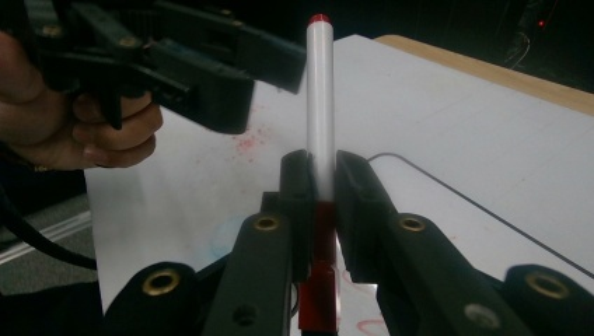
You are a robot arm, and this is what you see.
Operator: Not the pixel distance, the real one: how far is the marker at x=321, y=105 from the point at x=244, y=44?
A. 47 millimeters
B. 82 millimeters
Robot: B. 82 millimeters
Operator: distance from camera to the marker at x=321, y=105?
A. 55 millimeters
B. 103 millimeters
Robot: B. 103 millimeters
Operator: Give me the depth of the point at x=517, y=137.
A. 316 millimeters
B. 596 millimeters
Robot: A. 316 millimeters
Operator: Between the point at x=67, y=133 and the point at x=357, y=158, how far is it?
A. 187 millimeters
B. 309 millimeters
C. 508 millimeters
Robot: A. 187 millimeters
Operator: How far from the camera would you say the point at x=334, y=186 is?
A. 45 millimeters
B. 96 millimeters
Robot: B. 96 millimeters
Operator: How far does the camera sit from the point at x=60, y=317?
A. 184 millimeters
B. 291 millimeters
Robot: B. 291 millimeters
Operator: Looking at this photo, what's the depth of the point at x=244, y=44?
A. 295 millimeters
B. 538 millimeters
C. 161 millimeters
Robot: C. 161 millimeters
